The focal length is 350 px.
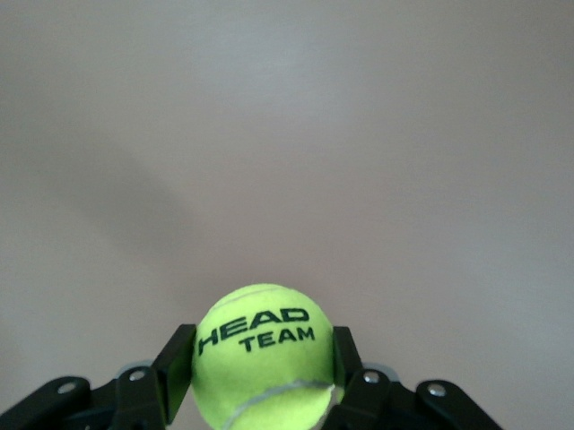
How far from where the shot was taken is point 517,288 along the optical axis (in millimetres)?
295

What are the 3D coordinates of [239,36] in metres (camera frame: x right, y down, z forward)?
(-0.041, -0.147, 0.281)

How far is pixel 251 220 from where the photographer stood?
0.295 m

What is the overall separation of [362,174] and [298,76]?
0.316ft

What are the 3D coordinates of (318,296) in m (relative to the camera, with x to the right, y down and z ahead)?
(0.026, 0.069, 0.299)

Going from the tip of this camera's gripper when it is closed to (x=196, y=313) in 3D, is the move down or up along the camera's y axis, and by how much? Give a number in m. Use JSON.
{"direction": "down", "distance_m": 0.026}

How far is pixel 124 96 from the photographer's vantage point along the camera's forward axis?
28.7 cm

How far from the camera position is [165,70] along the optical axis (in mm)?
285

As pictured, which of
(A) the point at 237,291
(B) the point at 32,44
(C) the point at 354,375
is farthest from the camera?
(B) the point at 32,44

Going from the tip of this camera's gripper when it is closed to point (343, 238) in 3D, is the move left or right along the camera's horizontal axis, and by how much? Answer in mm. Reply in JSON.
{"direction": "right", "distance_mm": 56}

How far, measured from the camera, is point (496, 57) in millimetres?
279

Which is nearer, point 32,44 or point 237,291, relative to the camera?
point 237,291

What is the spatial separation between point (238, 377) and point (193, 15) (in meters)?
0.277

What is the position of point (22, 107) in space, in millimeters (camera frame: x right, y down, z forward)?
(-224, -92, 290)

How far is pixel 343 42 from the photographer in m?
0.280

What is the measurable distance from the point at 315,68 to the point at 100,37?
179mm

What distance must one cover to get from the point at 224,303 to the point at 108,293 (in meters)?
0.204

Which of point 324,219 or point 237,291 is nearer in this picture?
point 237,291

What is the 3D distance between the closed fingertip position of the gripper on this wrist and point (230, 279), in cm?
14.2

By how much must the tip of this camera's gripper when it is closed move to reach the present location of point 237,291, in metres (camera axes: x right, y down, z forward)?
(-0.012, -0.026, -0.009)

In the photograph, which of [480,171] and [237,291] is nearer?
[237,291]

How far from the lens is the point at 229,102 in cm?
28.6

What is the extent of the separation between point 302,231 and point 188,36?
18.6 centimetres

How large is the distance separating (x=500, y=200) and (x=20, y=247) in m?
0.415

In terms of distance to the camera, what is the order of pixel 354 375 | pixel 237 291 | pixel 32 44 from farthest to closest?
1. pixel 32 44
2. pixel 237 291
3. pixel 354 375

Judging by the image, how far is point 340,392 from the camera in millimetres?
128

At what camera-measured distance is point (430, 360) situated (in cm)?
30.3
